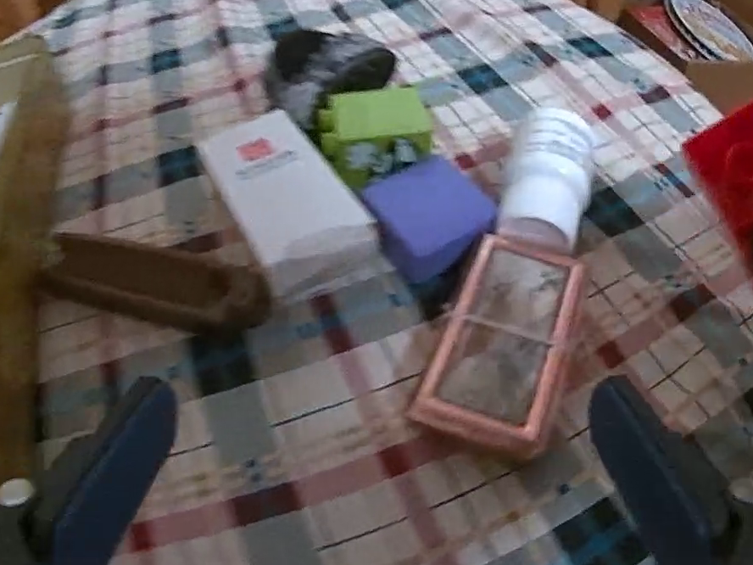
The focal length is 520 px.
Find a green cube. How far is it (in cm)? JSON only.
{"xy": [376, 136], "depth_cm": 19.6}
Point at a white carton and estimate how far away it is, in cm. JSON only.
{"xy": [309, 232], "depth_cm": 17.1}
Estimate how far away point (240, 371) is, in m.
0.166
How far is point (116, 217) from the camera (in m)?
0.211
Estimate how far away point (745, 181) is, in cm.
12.1
